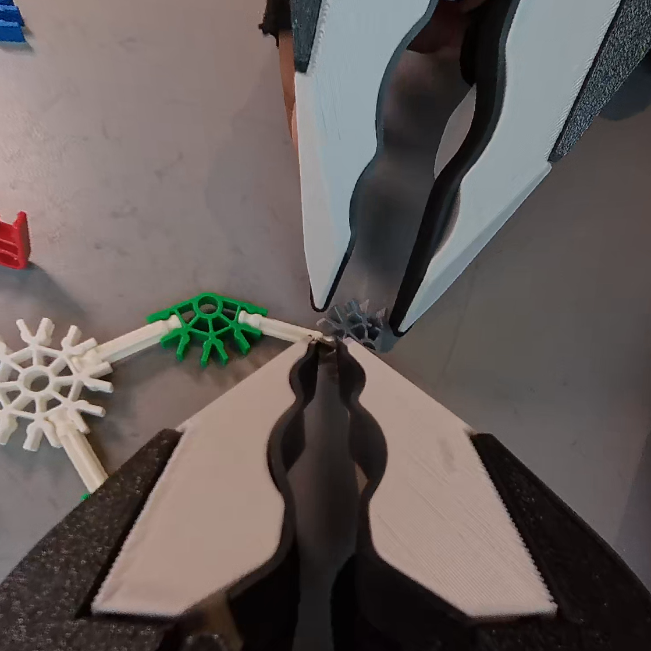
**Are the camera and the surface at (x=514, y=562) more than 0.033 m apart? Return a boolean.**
True

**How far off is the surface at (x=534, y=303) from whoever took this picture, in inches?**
7.6 in.

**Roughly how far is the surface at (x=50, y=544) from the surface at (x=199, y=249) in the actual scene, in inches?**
4.7 in.

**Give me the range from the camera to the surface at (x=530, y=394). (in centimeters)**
17.5 cm.

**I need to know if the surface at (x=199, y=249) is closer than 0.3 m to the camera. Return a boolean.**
True

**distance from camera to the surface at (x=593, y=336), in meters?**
0.191 m.

